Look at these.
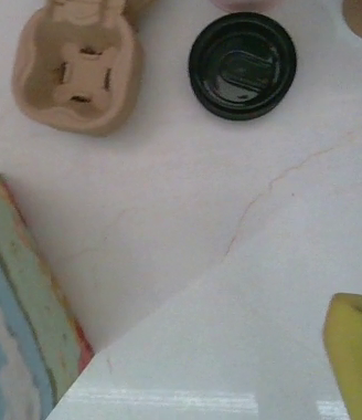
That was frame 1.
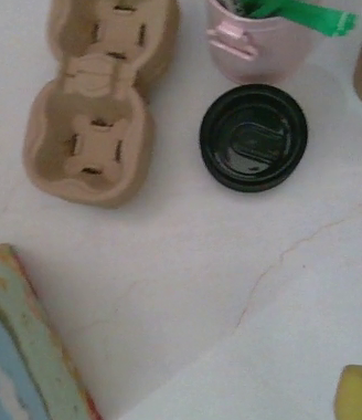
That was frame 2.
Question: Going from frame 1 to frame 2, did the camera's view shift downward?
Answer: no

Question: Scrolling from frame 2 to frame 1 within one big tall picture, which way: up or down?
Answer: down

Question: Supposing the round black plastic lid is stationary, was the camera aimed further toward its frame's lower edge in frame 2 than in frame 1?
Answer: no

